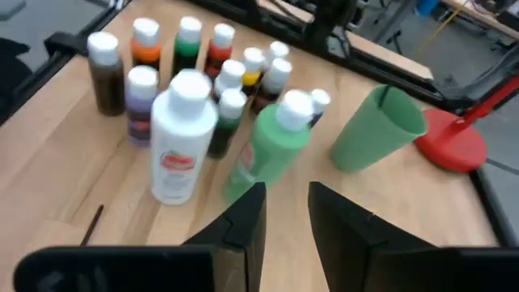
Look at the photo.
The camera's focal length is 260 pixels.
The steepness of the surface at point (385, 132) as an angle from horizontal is 80 degrees.
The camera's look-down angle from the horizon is 50 degrees.
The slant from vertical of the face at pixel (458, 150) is 82 degrees.
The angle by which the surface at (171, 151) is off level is 90 degrees.
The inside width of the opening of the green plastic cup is 7.4 centimeters.
